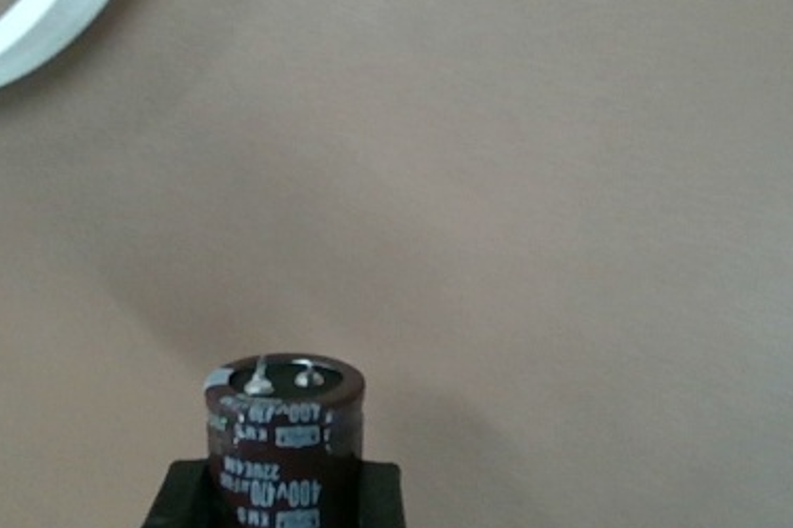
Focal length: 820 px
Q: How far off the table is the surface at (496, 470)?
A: About 0.0 centimeters
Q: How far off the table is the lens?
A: About 21.6 centimeters
